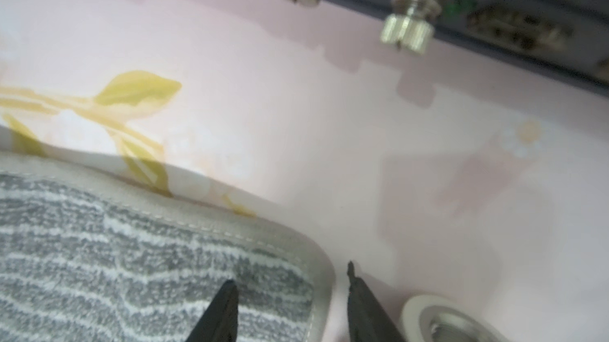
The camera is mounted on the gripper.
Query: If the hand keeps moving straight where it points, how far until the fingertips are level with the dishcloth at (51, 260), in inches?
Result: 0.5 in
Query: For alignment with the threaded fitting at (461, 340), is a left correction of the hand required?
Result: nope
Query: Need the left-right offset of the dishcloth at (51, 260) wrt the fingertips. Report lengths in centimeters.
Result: left: 9.5 cm
